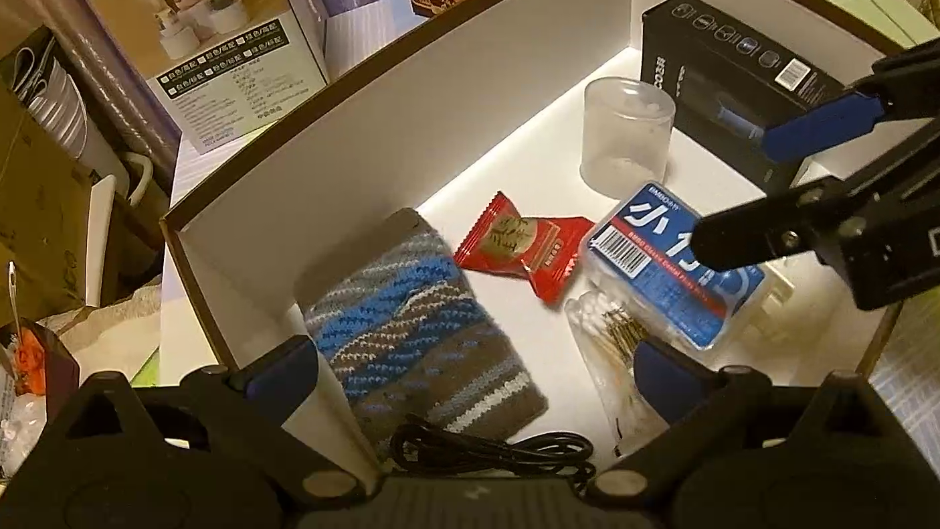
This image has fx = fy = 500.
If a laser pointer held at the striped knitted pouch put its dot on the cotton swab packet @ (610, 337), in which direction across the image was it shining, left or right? right
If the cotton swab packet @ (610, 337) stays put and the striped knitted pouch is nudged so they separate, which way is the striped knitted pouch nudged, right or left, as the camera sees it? left
